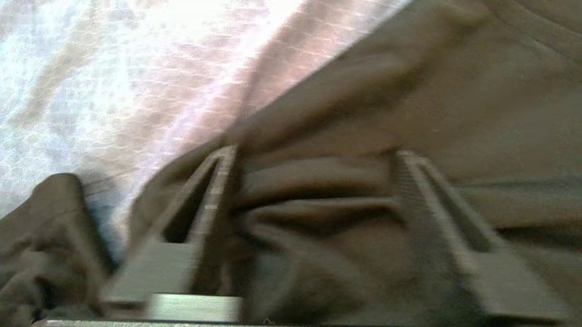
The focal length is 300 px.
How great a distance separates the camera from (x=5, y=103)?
0.624 ft

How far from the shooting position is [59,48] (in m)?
0.189

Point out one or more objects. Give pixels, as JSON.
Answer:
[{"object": "black cloth", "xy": [454, 90]}]

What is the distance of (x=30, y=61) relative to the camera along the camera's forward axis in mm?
192

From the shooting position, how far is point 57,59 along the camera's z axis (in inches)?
7.44

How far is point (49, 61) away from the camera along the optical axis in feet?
0.621
